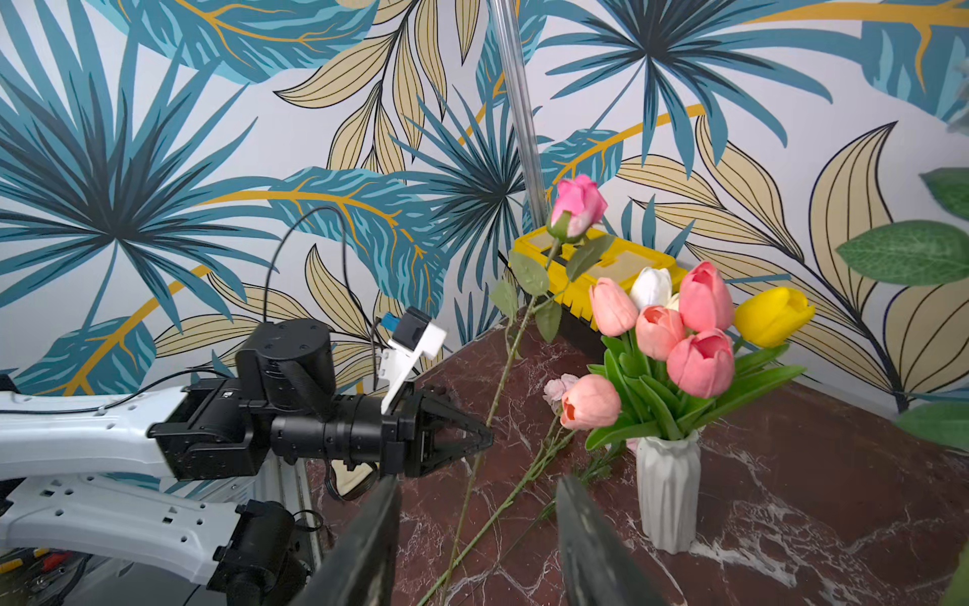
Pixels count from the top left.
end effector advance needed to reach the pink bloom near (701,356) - 11.4 cm.
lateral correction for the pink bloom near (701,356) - Right.
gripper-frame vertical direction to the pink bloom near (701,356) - Down.
